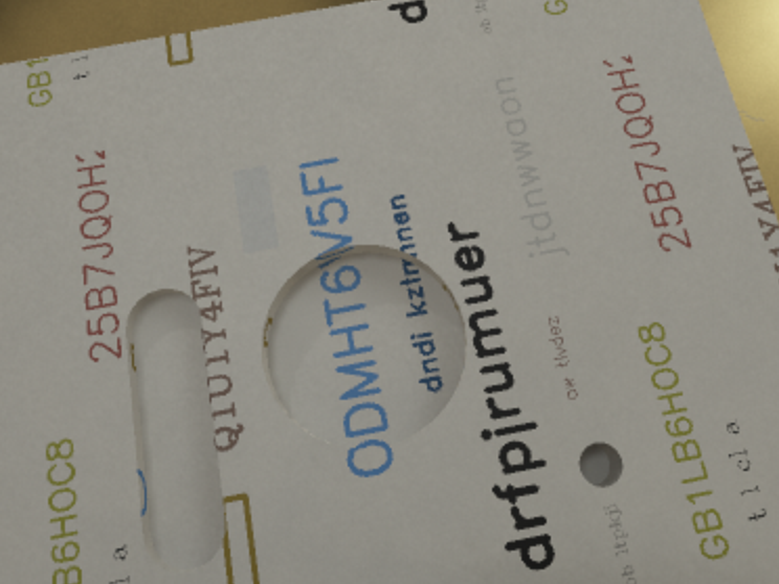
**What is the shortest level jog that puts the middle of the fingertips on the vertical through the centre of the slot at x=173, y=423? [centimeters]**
Around 5cm

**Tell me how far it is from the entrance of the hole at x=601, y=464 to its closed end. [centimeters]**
Around 1cm

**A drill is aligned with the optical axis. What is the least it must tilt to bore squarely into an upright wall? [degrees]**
Around 76°

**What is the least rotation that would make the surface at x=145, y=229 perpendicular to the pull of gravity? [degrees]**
Around 0°

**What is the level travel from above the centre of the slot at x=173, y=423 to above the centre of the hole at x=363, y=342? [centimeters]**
Around 4cm

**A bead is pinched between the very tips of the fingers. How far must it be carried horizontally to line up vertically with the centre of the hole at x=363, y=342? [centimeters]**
Around 5cm

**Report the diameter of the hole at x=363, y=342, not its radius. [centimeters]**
Around 4cm

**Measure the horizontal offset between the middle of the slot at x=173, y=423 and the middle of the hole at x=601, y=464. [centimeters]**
Around 9cm

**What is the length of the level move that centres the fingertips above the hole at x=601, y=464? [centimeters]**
Around 5cm

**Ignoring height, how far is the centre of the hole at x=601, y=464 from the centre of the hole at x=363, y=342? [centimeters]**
Around 5cm

